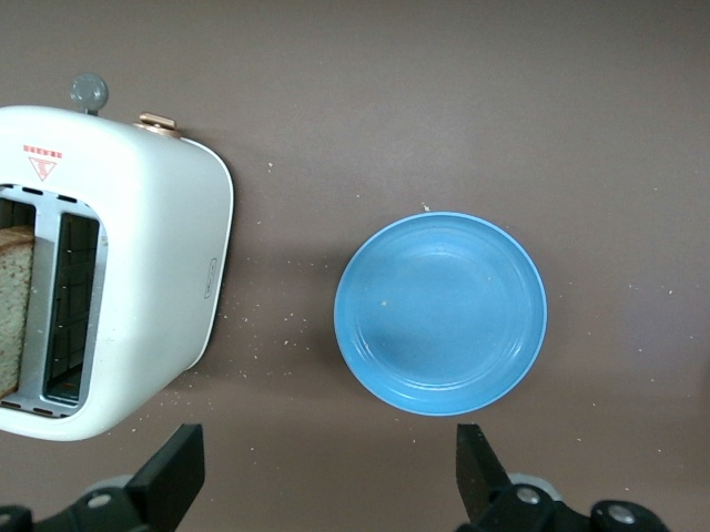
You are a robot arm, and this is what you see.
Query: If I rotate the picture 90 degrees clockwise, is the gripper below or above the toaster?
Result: below
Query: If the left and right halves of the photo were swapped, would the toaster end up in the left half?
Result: no
